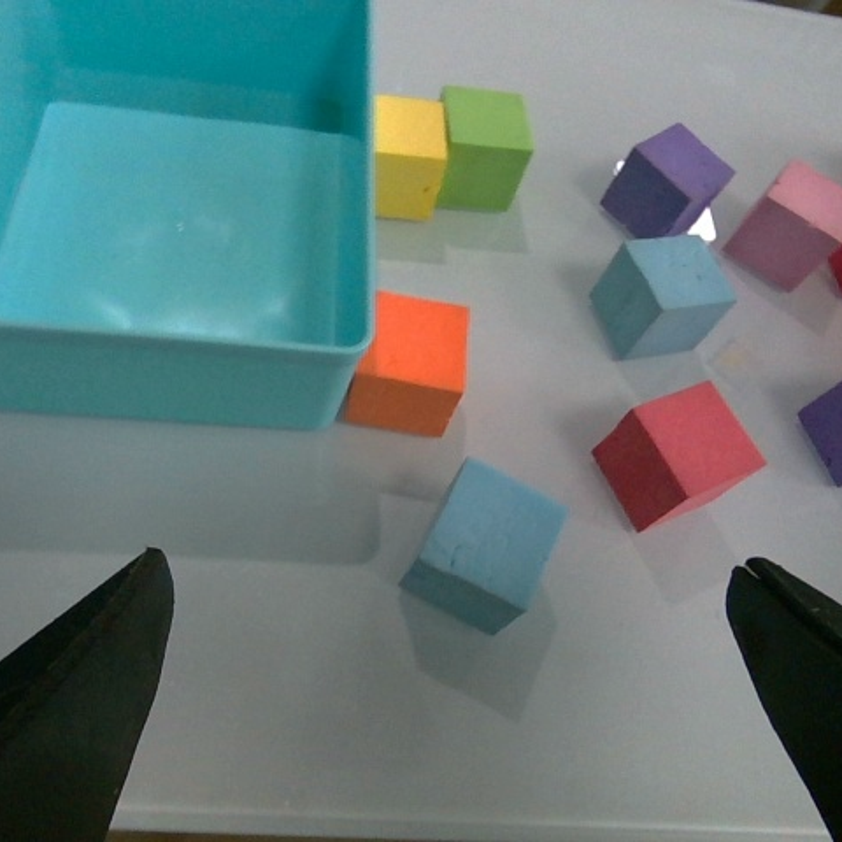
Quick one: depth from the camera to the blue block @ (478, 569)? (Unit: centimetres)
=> Around 33.2cm.
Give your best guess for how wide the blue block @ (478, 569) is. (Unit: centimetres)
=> Around 5.6cm.
